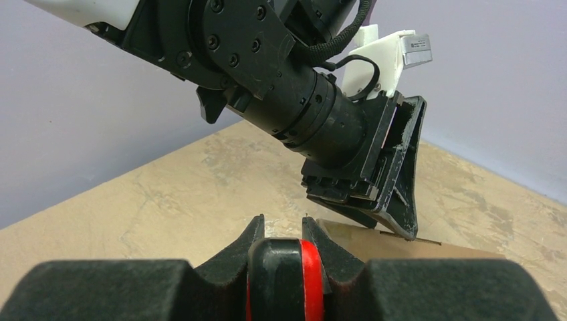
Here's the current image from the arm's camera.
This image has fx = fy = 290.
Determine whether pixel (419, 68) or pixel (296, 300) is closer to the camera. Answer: pixel (296, 300)
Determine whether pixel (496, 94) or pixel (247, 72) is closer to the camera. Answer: pixel (247, 72)
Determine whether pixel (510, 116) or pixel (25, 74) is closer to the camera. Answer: pixel (25, 74)
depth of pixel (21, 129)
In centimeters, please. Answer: around 33.2 centimetres
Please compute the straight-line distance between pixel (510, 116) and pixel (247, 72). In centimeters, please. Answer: around 49.0 centimetres
